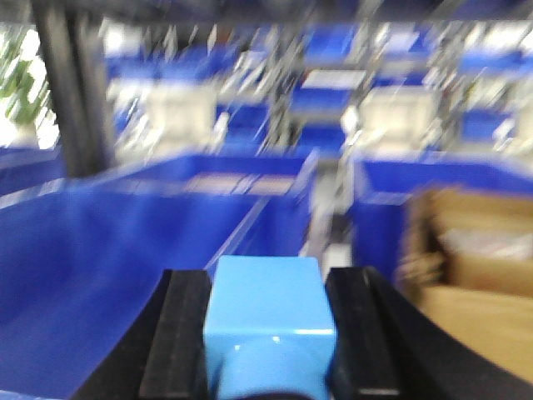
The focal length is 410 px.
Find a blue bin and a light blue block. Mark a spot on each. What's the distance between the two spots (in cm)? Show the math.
Blue bin: at (386, 183), depth ≈ 100.5 cm
Light blue block: at (271, 332), depth ≈ 9.1 cm
Gap in the image plane ≈ 29.2 cm
Depth gap = 100.5 − 9.1 = 91.4 cm
Total distance = √(gap in the image plane² + depth gap²) = √(29.2² + 91.4²) = 96.0 cm
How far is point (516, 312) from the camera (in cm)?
26.1
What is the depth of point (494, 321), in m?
0.27
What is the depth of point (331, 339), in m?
0.09
